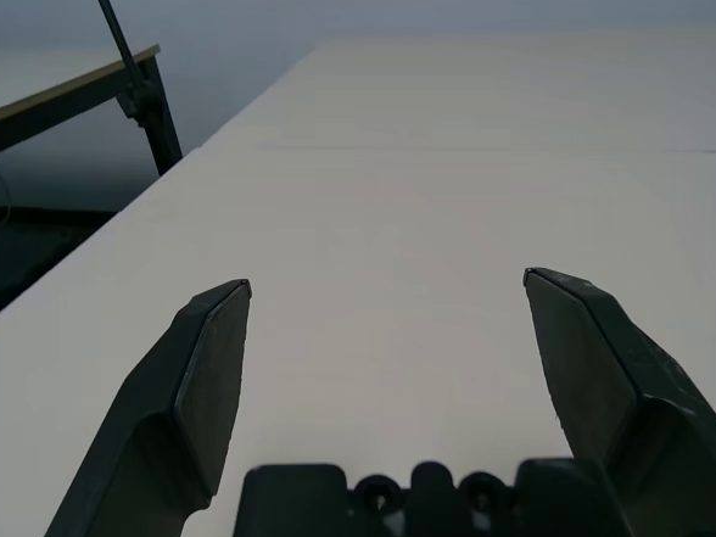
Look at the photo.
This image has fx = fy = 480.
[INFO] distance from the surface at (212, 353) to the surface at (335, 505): 2 in
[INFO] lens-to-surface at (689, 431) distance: 3 in
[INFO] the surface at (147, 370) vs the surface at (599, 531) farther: the surface at (147, 370)
